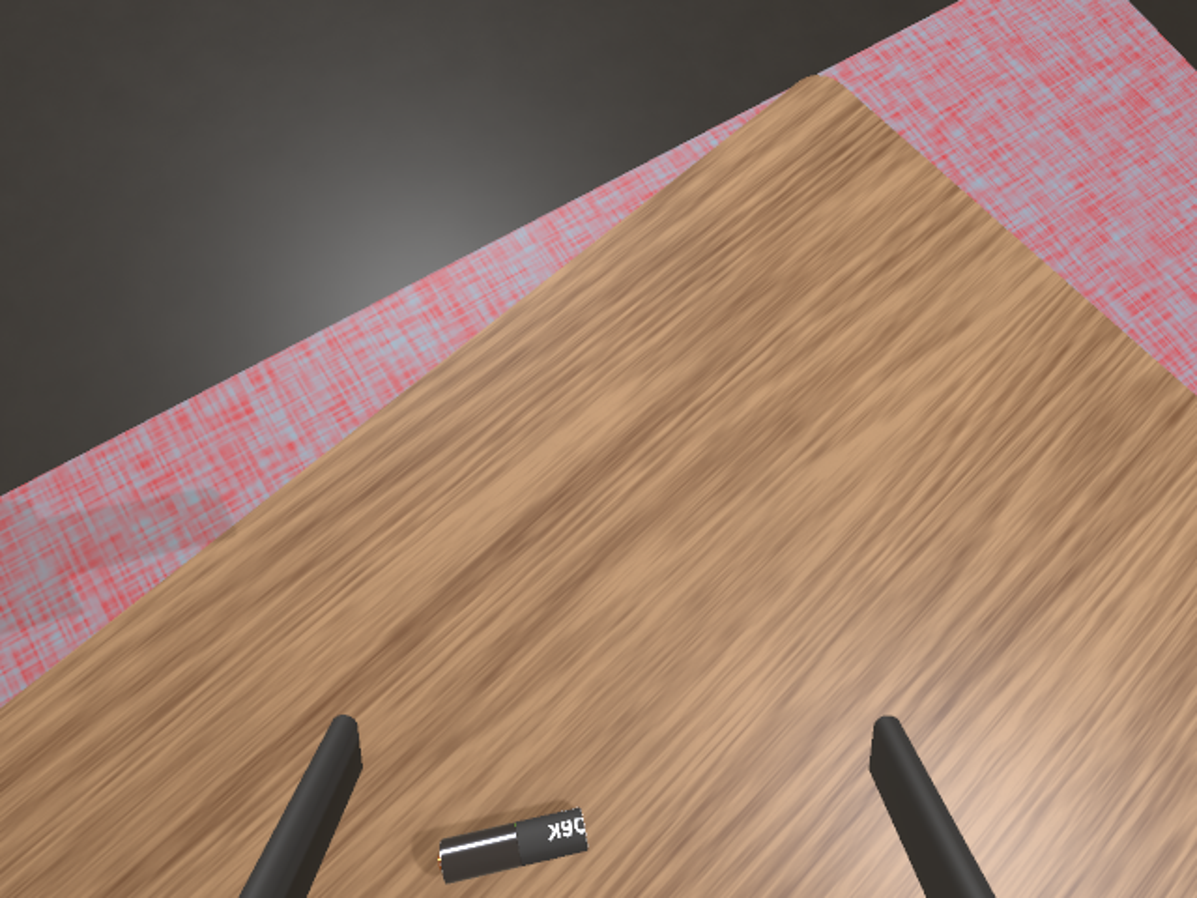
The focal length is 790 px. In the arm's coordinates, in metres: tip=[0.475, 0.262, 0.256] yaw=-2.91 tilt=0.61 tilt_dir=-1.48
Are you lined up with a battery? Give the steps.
Battery: at (511, 846)
Spot straight below the gripper: (571, 711)
Gap right in the image ≈ -0.020 m
Gap up in the image ≈ -0.042 m
Image right, in the arm's axes = (cos(yaw), sin(yaw)) = (cos(-2.91), sin(-2.91)) = (-0.973, -0.230)
Image up, in the arm's axes = (-sin(yaw), cos(yaw)) = (0.230, -0.973)
Move = gap right × image right + gap up × image up = -0.020 × (-0.973, -0.230) + (-0.042) × (0.230, -0.973) = (0.010, 0.045) m
Target = tip + move = (0.475, 0.262) + (0.010, 0.045) = (0.485, 0.307) m
Distance to move = √(0.010² + 0.045²) = 0.046 m
Lined up (within 0.02 m)? 0.046 ≥ 0.02, so no
